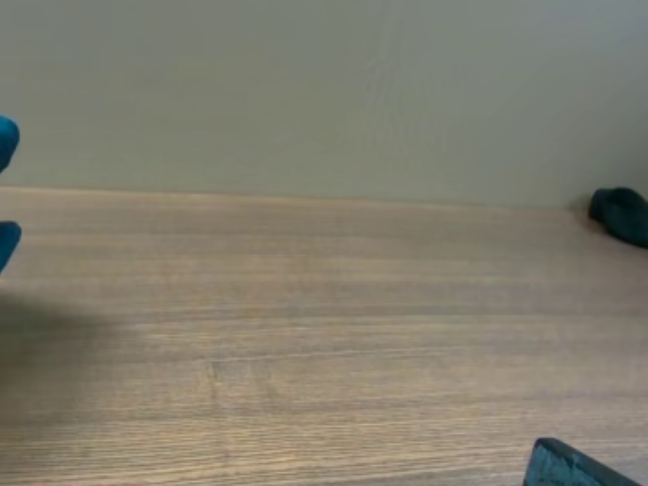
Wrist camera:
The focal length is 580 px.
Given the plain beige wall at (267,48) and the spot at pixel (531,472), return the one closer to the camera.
That would be the spot at pixel (531,472).
